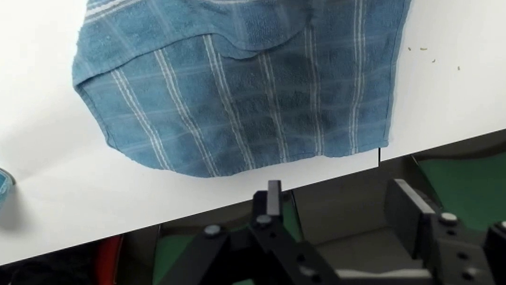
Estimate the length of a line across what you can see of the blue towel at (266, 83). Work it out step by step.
Physical span ≈ 40.0 cm
Edges: (74, 83), (393, 83)
Span in the image = 393 - 74 = 319 px
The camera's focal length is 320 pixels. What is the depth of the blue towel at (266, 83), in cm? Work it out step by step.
Depth = focal length × physical span / span in the image = 320 × 40.0 / 319 = 40.1 cm
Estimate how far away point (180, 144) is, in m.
0.457
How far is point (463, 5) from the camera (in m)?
0.376
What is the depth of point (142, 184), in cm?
52.4
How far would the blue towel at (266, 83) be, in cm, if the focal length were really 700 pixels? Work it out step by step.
Depth = focal length × physical span / span in the image = 700 × 40.0 / 319 = 87.8 cm
